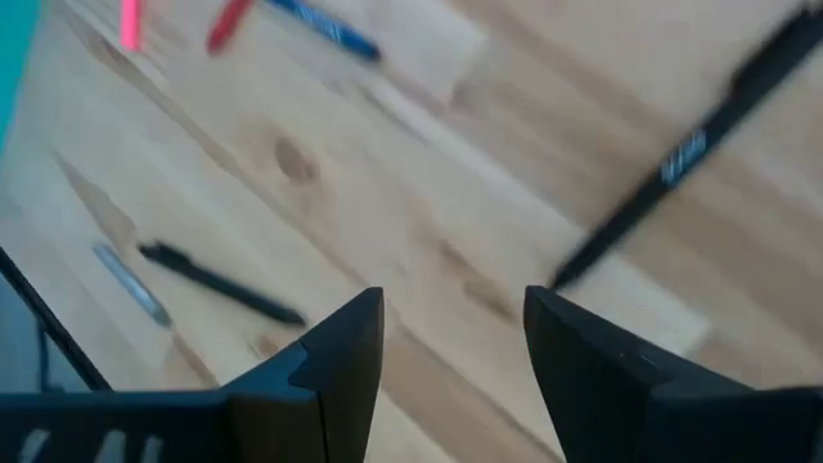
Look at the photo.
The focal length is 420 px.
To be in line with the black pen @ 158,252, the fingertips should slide 18.7 centimeters to the left.
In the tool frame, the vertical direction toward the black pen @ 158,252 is down.
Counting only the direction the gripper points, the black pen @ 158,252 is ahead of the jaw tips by 16.1 centimeters.
